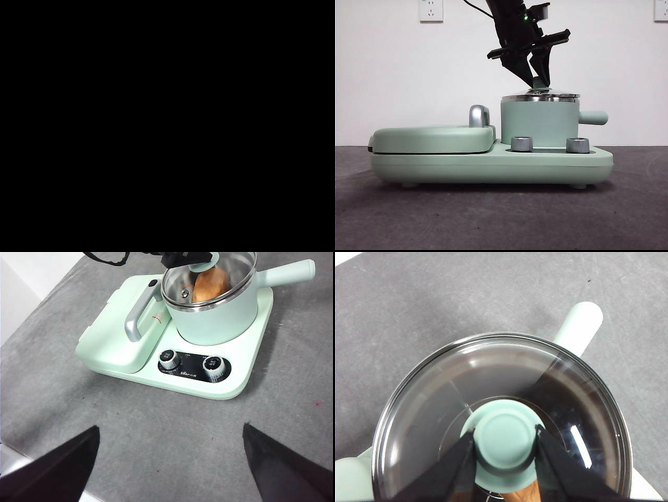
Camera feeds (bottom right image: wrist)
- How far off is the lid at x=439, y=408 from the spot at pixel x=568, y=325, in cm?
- 13.3 cm
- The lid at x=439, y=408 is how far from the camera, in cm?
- 17.7 cm
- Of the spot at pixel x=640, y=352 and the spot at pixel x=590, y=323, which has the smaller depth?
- the spot at pixel x=590, y=323
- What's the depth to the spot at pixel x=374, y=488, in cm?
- 14.3 cm
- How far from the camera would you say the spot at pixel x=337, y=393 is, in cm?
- 31.0 cm
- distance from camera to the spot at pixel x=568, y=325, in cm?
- 21.5 cm
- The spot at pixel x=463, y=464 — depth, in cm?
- 9.0 cm
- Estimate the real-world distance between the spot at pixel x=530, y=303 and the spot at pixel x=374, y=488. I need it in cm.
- 31.0 cm
